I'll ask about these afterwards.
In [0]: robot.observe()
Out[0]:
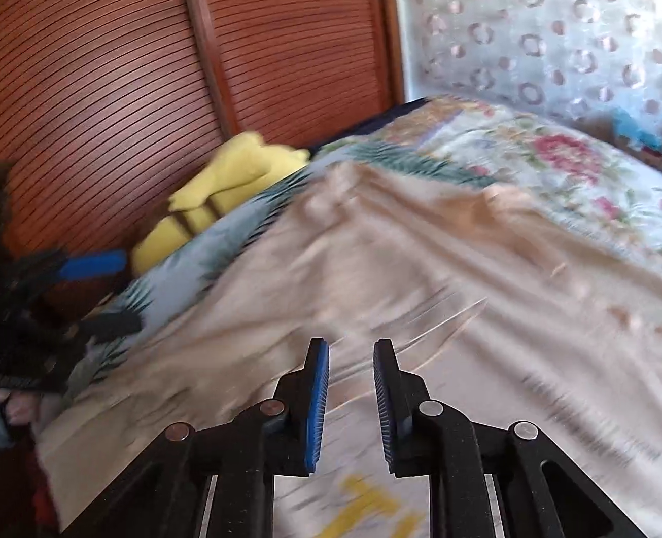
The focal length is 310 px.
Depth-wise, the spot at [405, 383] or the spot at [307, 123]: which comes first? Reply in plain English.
Of the spot at [405, 383] and the spot at [307, 123], nearest the camera position is the spot at [405, 383].
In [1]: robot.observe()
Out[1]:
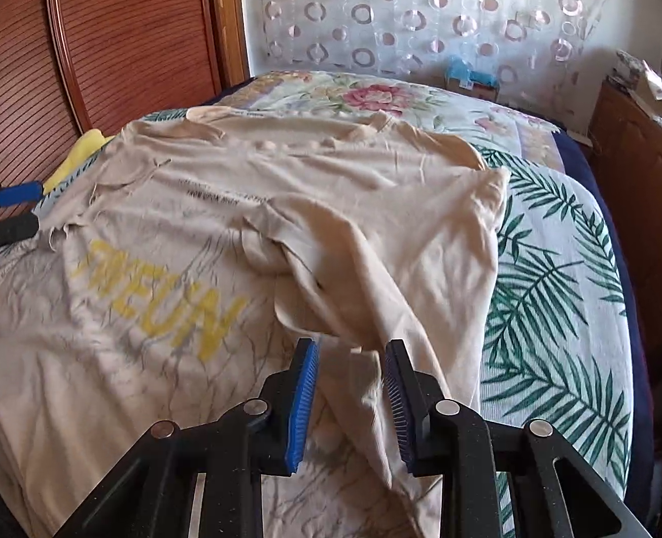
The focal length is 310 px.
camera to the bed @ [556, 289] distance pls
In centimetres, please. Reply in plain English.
The bed @ [556, 289] appears at a camera distance of 16.3 centimeters.
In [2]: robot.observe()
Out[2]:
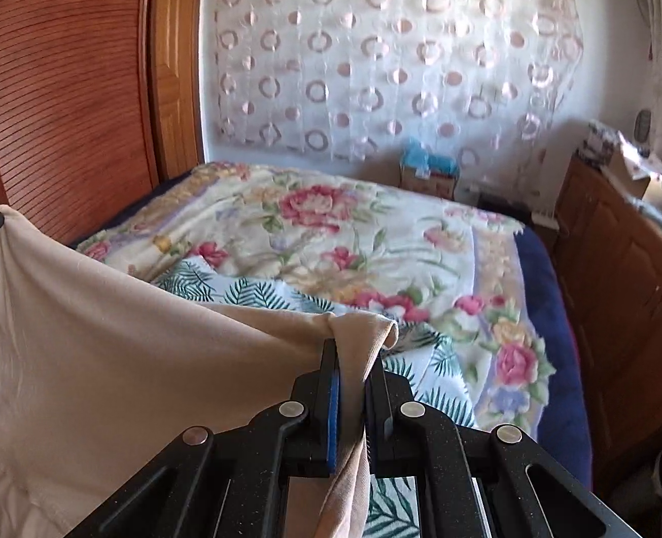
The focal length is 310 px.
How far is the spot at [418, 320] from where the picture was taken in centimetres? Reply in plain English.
The distance between the lens and the spot at [418, 320] is 63.6 centimeters.
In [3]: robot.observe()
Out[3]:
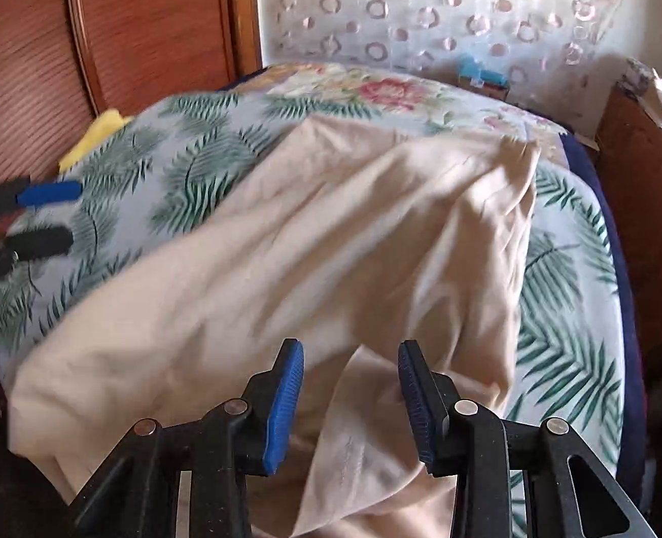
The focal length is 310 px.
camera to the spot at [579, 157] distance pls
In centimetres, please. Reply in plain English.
The z-distance from the camera to the spot at [579, 157] is 79.7 centimeters.
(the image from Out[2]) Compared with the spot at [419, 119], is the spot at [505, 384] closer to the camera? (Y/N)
Y
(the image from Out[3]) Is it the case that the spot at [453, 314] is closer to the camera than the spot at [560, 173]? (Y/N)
Y
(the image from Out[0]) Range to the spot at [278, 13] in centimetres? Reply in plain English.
The spot at [278, 13] sits 64.9 centimeters from the camera.
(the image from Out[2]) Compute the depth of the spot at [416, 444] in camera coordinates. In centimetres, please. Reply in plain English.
The spot at [416, 444] has a depth from the camera of 7.0 centimeters.
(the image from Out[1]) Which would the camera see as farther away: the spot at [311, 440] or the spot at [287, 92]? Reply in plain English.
Checking the spot at [311, 440] against the spot at [287, 92], the farther from the camera turns out to be the spot at [287, 92].
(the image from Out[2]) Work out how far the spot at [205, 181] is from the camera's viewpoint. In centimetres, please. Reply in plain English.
The spot at [205, 181] is at a depth of 110.1 centimeters.
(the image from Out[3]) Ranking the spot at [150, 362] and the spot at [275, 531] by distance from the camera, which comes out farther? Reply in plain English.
Of the spot at [150, 362] and the spot at [275, 531], the more distant from the viewpoint is the spot at [150, 362].
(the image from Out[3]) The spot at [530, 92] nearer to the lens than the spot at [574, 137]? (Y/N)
N
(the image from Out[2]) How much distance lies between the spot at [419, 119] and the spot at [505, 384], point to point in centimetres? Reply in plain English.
The spot at [419, 119] and the spot at [505, 384] sit about 148.6 centimeters from each other.
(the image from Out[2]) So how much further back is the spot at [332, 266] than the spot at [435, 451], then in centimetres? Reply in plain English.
The extra depth of the spot at [332, 266] over the spot at [435, 451] is 71.6 centimeters.
